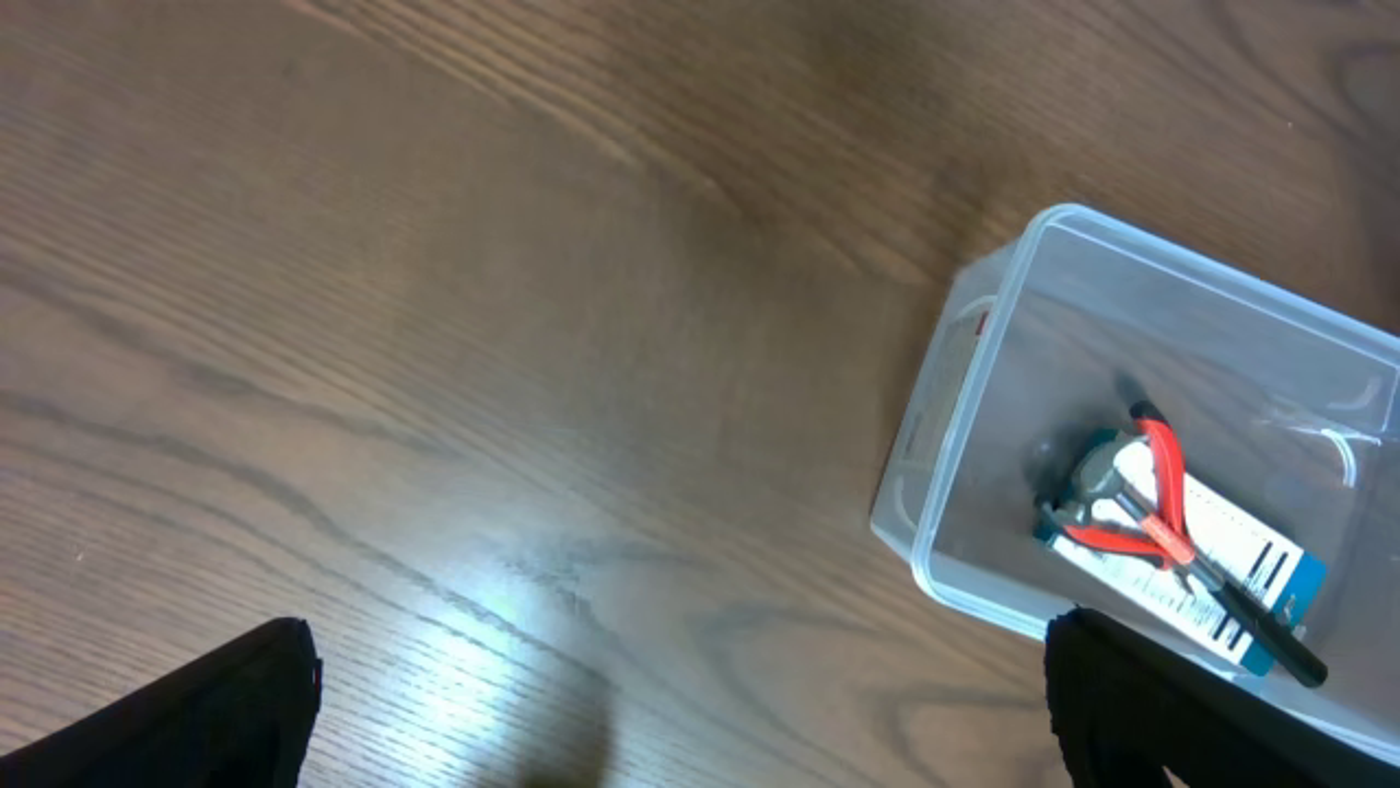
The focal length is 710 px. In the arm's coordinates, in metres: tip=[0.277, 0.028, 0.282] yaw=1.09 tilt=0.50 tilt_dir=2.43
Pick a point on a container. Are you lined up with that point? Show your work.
Container: at (1097, 318)
Going straight down, the gripper lands at: (636, 473)
Gap right in the picture ~ 0.266 m
Gap up in the picture ~ 0.090 m
Picture right, in the arm's axes = (cos(yaw), sin(yaw)) = (cos(1.09), sin(1.09)) = (0.462, 0.887)
Picture up, in the arm's axes = (-sin(yaw), cos(yaw)) = (-0.887, 0.462)
Move = gap right * picture right + gap up * picture up = 0.266 * (0.462, 0.887) + 0.090 * (-0.887, 0.462) = (0.043, 0.278) m
Target = tip + move = (0.277, 0.028) + (0.043, 0.278) = (0.320, 0.306) m
Distance to move = sqrt(0.043**2 + 0.278**2) = 0.281 m
Lined up (within 0.02 m)? 0.281 >= 0.02, so no
